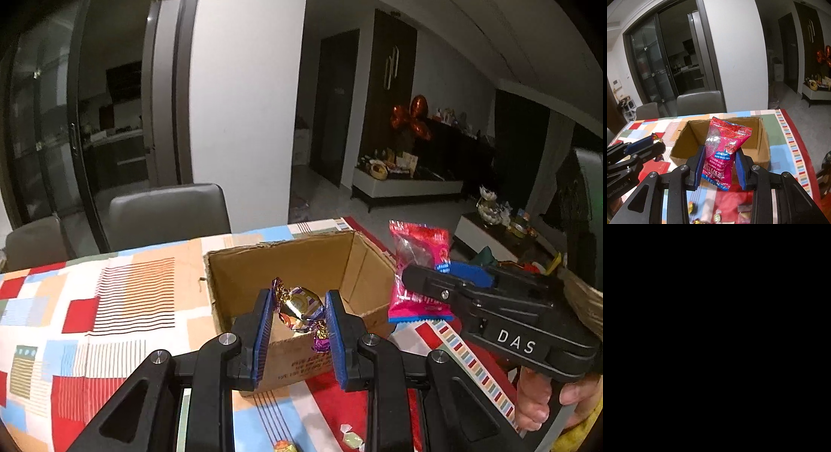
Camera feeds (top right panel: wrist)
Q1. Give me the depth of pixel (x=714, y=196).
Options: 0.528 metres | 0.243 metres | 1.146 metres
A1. 0.243 metres

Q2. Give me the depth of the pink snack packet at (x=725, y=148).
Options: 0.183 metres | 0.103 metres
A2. 0.103 metres

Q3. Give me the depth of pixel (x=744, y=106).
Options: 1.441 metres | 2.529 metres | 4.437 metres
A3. 1.441 metres

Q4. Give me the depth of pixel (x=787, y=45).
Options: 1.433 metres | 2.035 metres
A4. 2.035 metres

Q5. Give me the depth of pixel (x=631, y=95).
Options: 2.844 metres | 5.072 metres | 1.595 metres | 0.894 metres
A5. 1.595 metres

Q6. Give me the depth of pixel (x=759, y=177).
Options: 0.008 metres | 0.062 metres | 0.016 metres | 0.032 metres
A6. 0.062 metres

